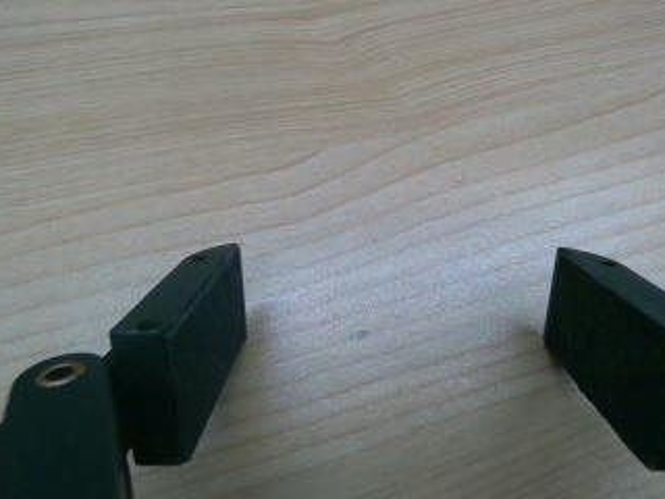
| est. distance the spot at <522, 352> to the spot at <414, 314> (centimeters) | 3 |
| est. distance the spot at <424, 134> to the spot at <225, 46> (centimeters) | 8 |
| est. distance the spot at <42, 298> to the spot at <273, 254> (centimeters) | 6 |
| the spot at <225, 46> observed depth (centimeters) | 16 |
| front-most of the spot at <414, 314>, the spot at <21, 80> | spot at <414, 314> |
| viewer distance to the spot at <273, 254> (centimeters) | 13 |
